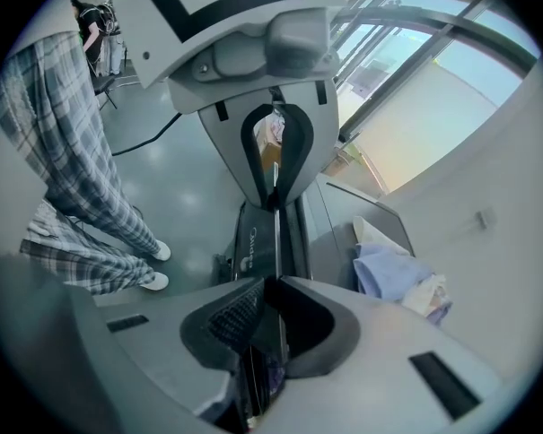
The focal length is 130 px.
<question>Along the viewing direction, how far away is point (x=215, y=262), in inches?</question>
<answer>15.4in</answer>
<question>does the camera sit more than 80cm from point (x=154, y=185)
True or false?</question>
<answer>true</answer>
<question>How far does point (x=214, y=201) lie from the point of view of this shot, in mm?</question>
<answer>1163mm</answer>
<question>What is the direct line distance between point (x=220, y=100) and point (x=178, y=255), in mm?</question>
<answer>1071mm</answer>
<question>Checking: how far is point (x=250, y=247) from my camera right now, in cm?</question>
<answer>15.0cm</answer>
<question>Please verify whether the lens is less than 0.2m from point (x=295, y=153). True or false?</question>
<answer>true</answer>
